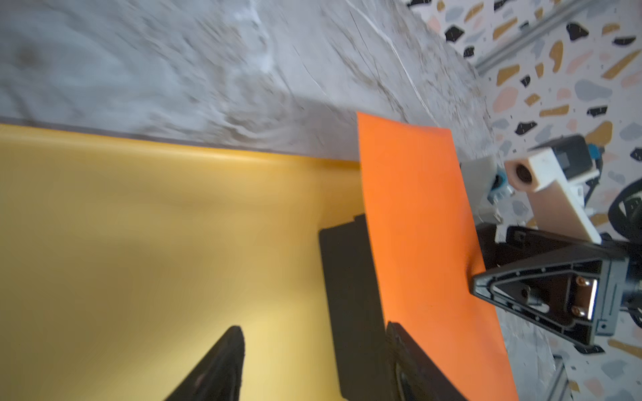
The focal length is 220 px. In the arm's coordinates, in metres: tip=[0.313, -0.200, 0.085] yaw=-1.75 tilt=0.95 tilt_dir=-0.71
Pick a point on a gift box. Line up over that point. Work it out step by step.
Gift box: at (346, 278)
Where the gripper would land: (254, 316)
Error right in the picture: about 0.057 m
Error up in the picture: about 0.023 m
Picture right, in the arm's axes = (cos(yaw), sin(yaw)) = (cos(-1.75), sin(-1.75)) = (-0.178, -0.984)
Picture up, in the arm's axes = (-sin(yaw), cos(yaw)) = (0.984, -0.178)
Move = error right * picture right + error up * picture up = 0.057 * (-0.178, -0.984) + 0.023 * (0.984, -0.178) = (0.012, -0.060) m
Goal = tip + move = (0.313, -0.200) + (0.012, -0.060) = (0.325, -0.260) m
Length of the move = sqrt(0.012^2 + (-0.060)^2) = 0.061 m
Already lined up (within 0.02 m)? 0.061 >= 0.02, so no
